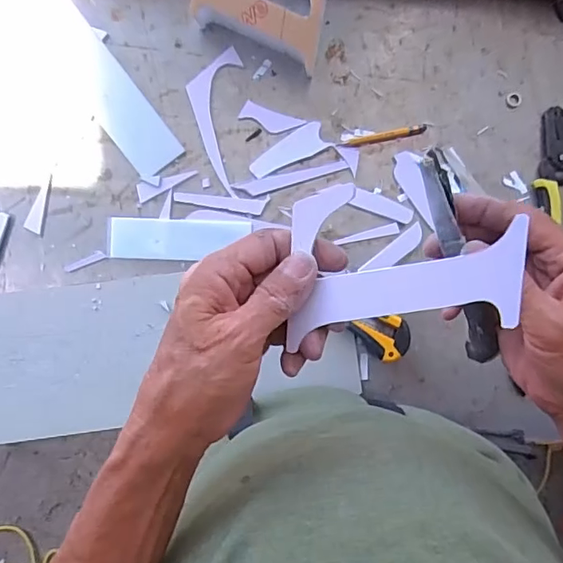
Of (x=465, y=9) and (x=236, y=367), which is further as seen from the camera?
(x=465, y=9)

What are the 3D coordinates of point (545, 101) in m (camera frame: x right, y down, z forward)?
(0.268, -0.183, 0.529)

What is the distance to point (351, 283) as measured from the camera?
285mm

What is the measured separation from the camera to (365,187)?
52.0cm

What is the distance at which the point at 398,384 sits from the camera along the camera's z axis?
50.4 cm

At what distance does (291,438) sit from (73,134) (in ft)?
1.186

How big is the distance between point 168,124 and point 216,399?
336mm

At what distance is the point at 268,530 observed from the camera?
269mm

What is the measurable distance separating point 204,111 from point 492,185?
296 mm

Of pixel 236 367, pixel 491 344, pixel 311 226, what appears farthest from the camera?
pixel 491 344

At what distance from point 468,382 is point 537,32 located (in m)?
0.366

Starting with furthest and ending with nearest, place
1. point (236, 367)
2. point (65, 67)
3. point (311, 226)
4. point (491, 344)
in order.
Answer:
point (65, 67) > point (491, 344) > point (311, 226) > point (236, 367)

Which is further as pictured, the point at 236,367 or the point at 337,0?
the point at 337,0

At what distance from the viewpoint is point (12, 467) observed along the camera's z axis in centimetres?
118.4

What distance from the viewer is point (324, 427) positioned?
0.349m

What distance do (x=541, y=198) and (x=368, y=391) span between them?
256 mm

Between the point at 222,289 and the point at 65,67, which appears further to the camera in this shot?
the point at 65,67

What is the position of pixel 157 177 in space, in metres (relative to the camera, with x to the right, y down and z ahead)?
(-0.120, -0.101, 0.503)

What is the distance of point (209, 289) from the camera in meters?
0.273

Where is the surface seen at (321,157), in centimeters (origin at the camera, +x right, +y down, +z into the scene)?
(4.0, -12.3, 51.6)

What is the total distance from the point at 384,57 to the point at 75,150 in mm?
321

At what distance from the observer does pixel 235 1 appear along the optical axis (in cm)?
47.6

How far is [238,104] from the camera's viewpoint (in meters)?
0.516
